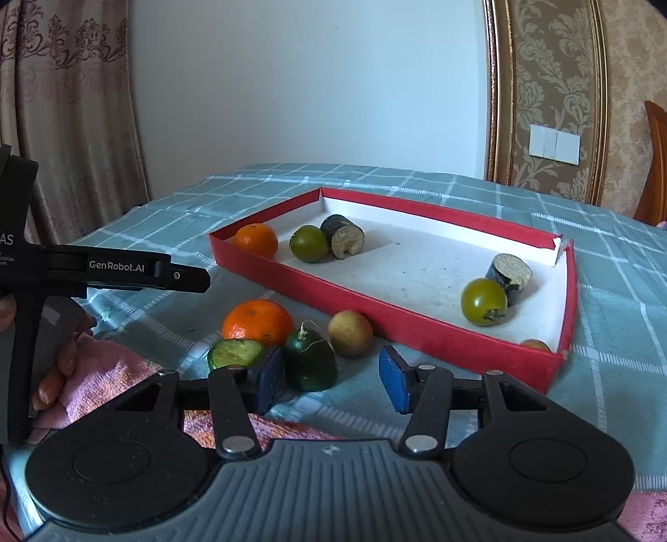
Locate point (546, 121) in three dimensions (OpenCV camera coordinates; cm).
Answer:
(58.3, -42.4, 61.5)

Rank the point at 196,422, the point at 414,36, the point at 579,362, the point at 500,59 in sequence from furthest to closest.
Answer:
1. the point at 414,36
2. the point at 500,59
3. the point at 579,362
4. the point at 196,422

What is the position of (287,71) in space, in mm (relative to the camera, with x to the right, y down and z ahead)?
(-130, -626, 790)

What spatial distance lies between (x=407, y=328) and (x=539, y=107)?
32.31 inches

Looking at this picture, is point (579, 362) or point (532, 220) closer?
point (579, 362)

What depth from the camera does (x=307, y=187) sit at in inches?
21.41

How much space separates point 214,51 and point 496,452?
1.157 meters

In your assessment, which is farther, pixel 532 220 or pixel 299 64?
pixel 299 64

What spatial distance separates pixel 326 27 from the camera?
69.4cm

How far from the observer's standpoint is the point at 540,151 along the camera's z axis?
0.661 m

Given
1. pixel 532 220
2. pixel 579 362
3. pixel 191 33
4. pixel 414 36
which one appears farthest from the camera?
pixel 191 33

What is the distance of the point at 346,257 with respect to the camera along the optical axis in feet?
0.990

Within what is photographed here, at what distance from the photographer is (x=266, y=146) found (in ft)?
3.059

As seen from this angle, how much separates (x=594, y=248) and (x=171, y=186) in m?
1.281

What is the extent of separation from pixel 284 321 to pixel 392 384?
9.4cm

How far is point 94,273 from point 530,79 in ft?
3.099

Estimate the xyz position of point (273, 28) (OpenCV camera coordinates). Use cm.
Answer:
(-17.7, -77.0, 72.1)

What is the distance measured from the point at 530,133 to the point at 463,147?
0.690 ft

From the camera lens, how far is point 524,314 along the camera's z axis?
210 millimetres

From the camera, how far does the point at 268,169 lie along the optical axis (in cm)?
73.0

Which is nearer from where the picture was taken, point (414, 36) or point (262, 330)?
point (262, 330)

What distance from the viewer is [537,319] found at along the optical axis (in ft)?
0.664

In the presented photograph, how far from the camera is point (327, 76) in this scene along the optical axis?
776 mm
